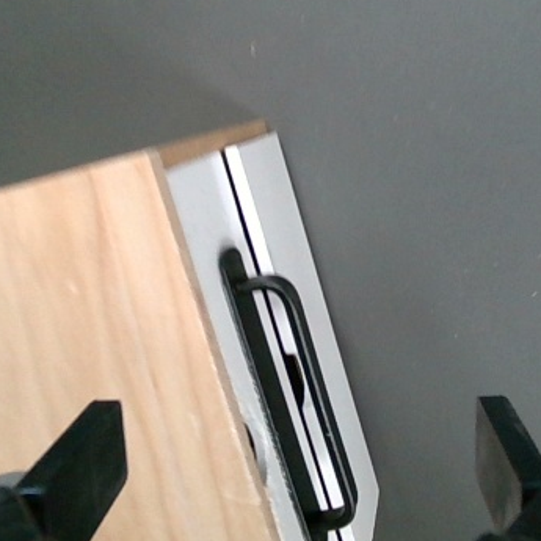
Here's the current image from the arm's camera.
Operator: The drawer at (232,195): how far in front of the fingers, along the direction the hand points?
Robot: About 223 millimeters.
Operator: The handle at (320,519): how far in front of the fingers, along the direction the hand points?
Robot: About 197 millimeters.
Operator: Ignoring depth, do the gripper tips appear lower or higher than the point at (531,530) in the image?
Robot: Higher.
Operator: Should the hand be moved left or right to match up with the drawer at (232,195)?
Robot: Left.
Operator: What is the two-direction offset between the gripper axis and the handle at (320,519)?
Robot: Left 2 millimeters, down 148 millimeters.
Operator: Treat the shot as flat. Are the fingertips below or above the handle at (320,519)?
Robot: Above.
